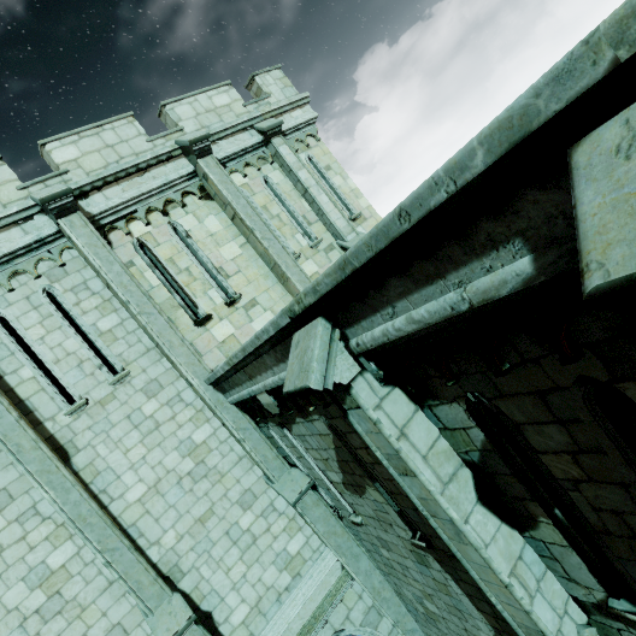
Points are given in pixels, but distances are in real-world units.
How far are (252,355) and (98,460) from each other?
15.4 feet

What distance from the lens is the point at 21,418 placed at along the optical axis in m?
7.11

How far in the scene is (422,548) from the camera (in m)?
6.37

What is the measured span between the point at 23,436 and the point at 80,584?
9.59ft

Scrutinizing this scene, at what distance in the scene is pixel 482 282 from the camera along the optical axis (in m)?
2.35

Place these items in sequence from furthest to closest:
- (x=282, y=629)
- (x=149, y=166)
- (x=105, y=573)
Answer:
1. (x=149, y=166)
2. (x=282, y=629)
3. (x=105, y=573)

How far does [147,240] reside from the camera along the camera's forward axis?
31.5 ft

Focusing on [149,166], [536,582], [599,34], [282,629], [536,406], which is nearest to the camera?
[599,34]

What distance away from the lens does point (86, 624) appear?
6.92 meters

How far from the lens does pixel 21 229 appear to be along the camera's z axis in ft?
27.2

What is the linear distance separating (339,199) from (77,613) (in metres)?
12.0

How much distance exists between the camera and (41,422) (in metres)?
7.67

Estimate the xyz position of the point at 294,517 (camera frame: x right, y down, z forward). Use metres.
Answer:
(-0.53, 4.59, 8.82)

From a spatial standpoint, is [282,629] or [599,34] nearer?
[599,34]

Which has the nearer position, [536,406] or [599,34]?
[599,34]

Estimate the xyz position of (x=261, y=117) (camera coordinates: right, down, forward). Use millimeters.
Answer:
(-1685, -6062, 11771)

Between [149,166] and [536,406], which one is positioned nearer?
[536,406]

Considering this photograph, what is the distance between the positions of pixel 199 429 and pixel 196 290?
11.1 feet

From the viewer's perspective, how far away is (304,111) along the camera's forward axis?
41.6ft

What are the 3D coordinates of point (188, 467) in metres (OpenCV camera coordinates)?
(-2.81, 3.27, 8.37)

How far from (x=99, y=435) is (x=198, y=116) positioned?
8.70 metres

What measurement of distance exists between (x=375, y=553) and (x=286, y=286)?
6827 mm

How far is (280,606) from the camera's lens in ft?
26.6
